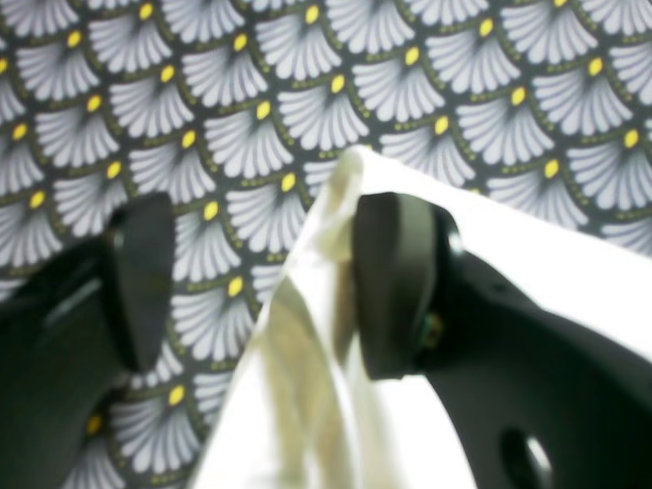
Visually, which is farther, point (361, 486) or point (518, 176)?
point (518, 176)

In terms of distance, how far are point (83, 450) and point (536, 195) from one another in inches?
6.76

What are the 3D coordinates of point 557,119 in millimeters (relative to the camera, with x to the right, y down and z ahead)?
(79, -43, 161)

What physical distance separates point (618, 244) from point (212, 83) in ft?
0.487

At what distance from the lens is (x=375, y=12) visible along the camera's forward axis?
162mm

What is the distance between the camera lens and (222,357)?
140mm

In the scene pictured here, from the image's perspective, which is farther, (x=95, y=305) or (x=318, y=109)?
(x=318, y=109)

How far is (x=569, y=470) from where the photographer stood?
6.5 cm

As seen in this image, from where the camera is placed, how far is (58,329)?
66 mm

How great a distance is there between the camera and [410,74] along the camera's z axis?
159 millimetres

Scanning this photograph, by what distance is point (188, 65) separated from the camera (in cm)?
15.3

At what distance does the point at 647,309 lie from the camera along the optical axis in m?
0.156

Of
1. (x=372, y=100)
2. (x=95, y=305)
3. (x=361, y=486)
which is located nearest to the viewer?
(x=95, y=305)

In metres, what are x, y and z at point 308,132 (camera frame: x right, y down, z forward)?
(-0.007, -0.039, 0.154)

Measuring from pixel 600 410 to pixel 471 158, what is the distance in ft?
0.358

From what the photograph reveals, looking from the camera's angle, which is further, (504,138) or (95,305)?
(504,138)

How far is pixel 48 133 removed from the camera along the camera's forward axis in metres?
0.145

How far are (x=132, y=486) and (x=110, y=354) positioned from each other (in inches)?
2.93

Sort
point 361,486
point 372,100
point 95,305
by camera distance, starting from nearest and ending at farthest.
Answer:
point 95,305
point 361,486
point 372,100

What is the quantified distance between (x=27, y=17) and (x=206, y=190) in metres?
0.097

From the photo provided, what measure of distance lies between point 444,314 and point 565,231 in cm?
9.0

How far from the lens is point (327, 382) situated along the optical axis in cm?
13.6

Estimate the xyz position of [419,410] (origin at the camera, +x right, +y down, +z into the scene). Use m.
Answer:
(0.029, 0.053, 0.143)
